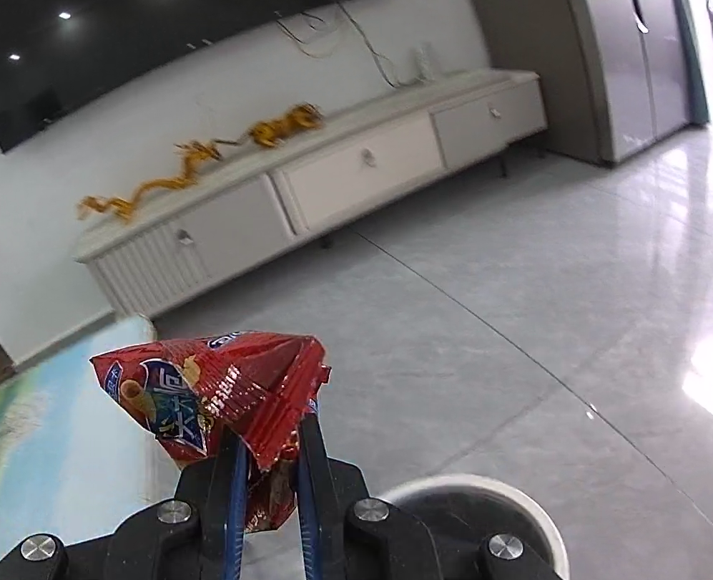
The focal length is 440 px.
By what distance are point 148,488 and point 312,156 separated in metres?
1.196

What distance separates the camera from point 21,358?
55.62 inches

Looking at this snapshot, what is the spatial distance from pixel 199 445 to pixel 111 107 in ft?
4.969

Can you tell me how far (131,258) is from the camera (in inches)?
46.66

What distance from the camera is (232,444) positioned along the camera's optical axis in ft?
0.316

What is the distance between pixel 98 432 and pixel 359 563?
0.371m

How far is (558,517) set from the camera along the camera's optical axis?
59.6 cm

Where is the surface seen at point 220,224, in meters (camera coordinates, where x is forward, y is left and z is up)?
(1.278, 0.405, 0.201)

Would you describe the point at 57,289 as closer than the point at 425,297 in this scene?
No

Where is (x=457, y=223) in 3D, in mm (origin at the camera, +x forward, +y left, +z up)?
(1488, -353, 227)

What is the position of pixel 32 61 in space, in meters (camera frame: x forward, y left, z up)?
(0.988, 0.985, 0.774)

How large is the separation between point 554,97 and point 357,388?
144.8cm

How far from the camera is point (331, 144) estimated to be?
1.339m

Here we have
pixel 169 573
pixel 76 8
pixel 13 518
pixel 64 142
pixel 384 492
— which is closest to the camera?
pixel 169 573

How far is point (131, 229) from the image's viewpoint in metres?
1.163

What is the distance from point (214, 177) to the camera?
1.307 meters

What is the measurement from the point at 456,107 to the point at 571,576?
4.709 ft

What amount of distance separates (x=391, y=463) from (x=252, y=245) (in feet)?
2.736

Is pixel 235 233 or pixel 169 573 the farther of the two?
pixel 235 233

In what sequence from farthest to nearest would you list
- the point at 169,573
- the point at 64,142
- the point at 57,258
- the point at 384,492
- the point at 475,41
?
the point at 475,41, the point at 57,258, the point at 64,142, the point at 384,492, the point at 169,573

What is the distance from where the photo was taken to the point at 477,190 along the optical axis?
165.4 cm

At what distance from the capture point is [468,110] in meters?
1.493
